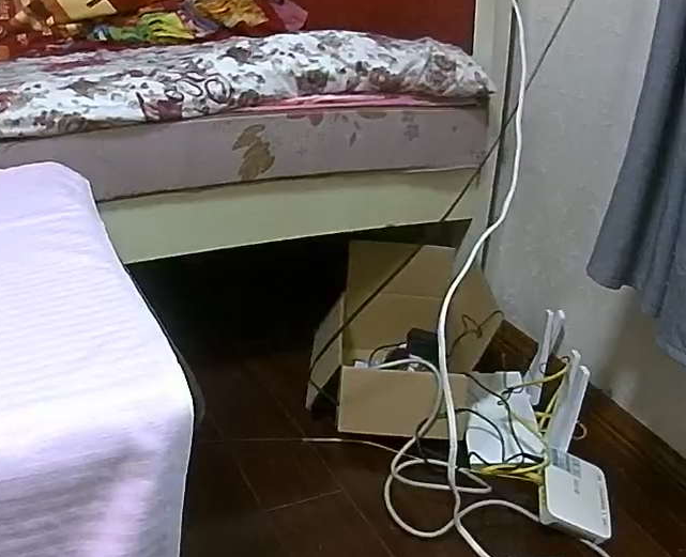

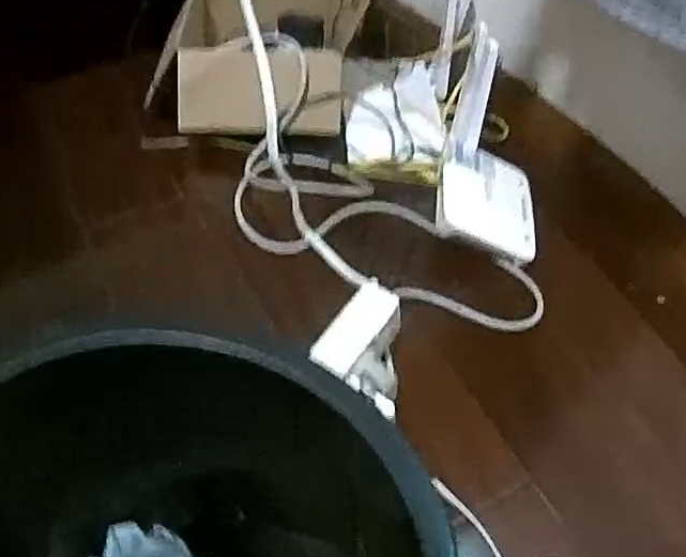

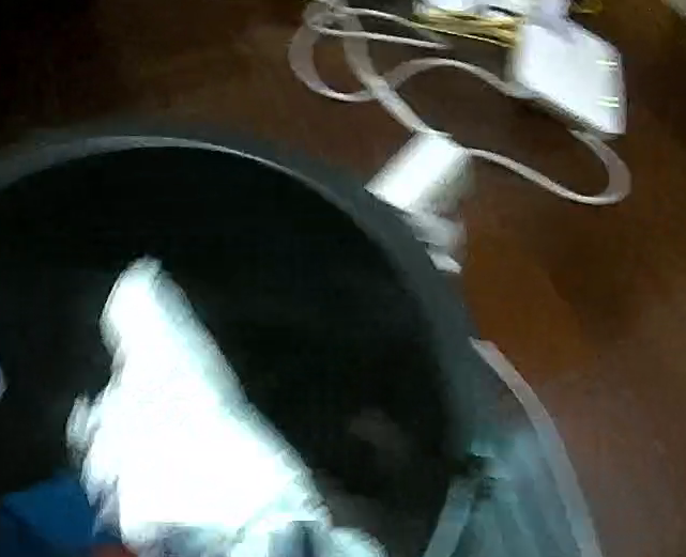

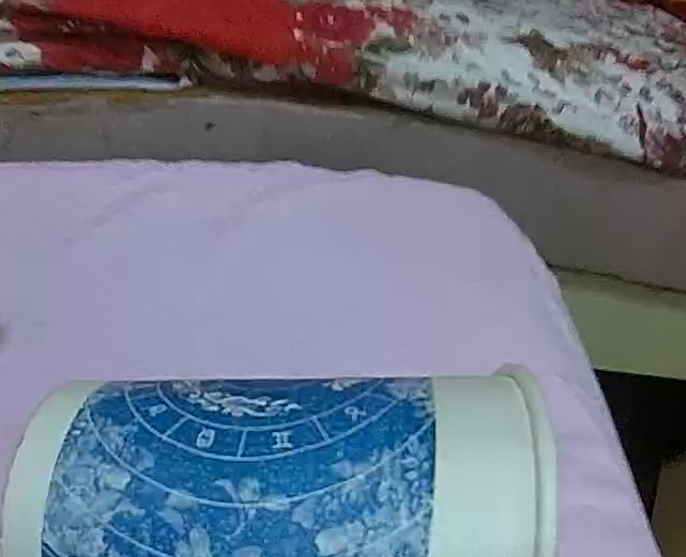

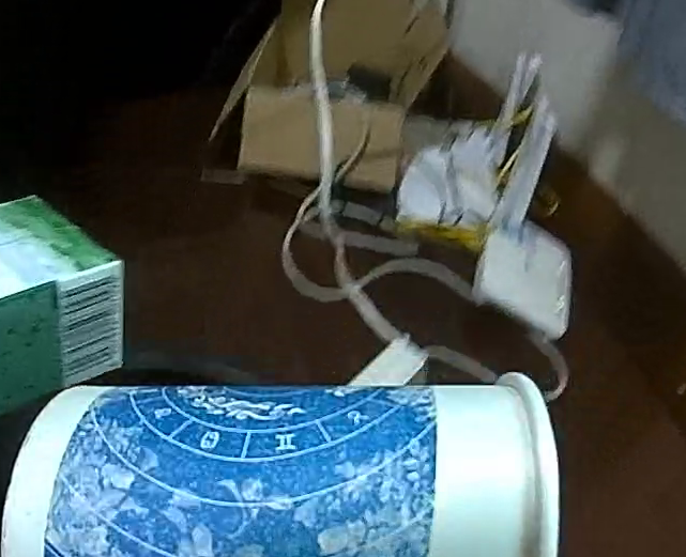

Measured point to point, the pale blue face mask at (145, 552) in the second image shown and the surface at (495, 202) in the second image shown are 507 mm apart.
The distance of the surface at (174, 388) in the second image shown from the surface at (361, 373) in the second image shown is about 233 mm.
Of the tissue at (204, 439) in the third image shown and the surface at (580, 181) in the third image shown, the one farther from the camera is the surface at (580, 181) in the third image shown.
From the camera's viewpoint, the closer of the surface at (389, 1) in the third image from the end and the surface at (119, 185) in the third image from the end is the surface at (119, 185) in the third image from the end.
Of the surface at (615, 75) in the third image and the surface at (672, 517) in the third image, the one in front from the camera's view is the surface at (672, 517) in the third image.
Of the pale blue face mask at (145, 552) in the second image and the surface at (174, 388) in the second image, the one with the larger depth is the pale blue face mask at (145, 552) in the second image.
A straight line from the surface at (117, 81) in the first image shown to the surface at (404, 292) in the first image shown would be 620 mm long.
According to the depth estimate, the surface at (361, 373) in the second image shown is 517 mm from the camera.
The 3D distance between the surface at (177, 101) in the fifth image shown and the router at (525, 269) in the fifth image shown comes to 576 mm.
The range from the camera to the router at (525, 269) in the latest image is 720 mm.
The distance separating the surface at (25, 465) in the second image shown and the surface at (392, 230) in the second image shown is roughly 485 mm.
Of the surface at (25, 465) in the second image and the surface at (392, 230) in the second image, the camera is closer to the surface at (25, 465) in the second image.
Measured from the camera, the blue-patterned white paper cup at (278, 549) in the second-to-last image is 84 mm away.
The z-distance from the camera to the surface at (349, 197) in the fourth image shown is 367 mm.
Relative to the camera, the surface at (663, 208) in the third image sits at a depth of 577 mm.
